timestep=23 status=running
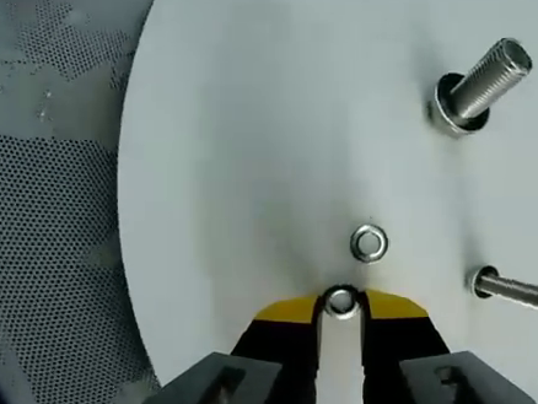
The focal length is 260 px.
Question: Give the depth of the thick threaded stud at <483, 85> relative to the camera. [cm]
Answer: 7.7

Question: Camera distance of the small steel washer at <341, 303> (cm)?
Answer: 12.4

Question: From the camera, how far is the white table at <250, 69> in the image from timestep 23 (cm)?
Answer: 14.7

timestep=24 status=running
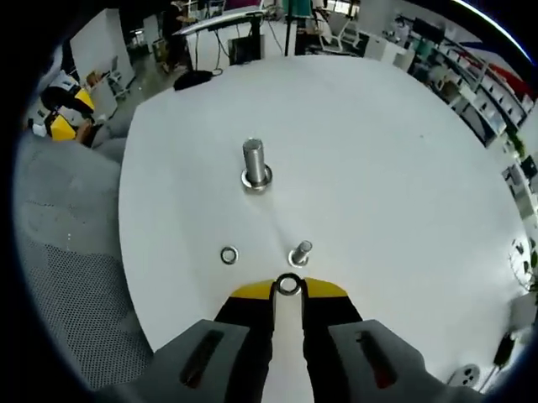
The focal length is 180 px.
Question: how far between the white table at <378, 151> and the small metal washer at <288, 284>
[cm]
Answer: 24.9

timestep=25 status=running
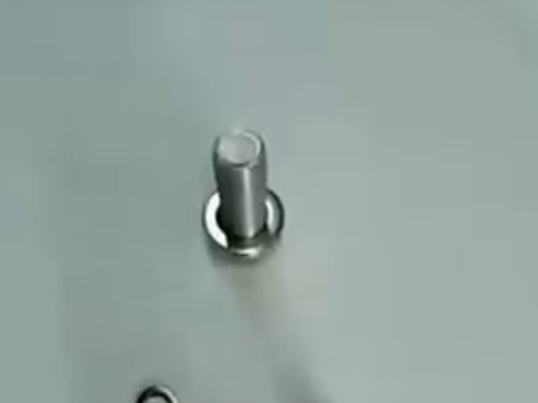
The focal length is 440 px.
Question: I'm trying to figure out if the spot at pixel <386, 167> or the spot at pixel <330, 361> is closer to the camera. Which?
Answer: spot at pixel <330, 361>

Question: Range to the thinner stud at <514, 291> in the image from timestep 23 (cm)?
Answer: 7.3

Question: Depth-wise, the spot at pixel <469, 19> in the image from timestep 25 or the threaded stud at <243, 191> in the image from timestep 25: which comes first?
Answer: threaded stud at <243, 191> in the image from timestep 25

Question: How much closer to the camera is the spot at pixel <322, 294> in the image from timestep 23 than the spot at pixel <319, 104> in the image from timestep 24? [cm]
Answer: 18.0

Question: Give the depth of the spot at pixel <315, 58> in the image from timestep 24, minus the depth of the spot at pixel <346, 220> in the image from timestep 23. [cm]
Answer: 33.6

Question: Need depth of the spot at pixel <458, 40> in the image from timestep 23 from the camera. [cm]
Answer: 12.1

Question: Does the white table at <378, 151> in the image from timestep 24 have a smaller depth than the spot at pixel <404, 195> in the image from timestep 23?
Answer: no

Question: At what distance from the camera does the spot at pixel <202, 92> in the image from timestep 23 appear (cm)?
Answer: 15.2

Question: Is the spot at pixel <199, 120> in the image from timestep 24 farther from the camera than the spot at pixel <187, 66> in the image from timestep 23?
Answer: yes

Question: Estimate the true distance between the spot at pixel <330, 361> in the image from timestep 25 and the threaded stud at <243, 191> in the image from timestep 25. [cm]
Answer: 8.2

